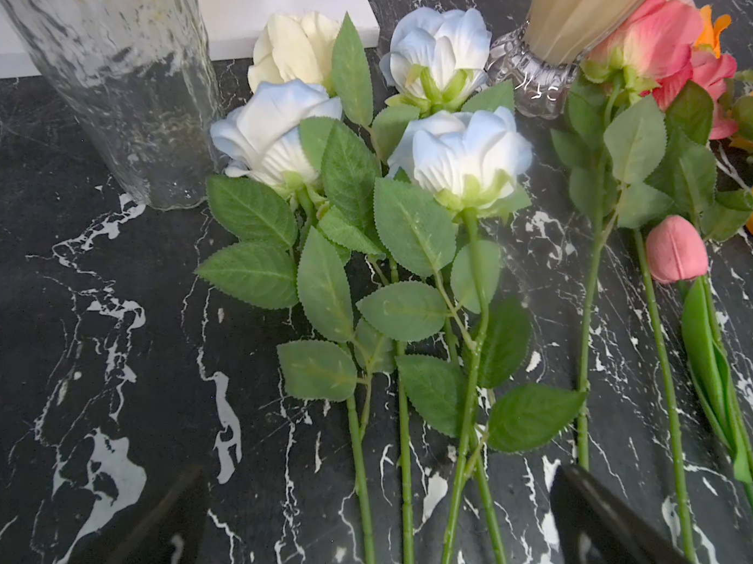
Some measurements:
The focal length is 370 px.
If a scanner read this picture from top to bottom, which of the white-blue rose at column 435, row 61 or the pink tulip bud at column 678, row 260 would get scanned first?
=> the white-blue rose
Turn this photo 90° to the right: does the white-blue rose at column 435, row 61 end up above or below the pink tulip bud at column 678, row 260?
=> above
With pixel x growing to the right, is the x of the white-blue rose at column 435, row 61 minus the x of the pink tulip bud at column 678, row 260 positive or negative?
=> negative
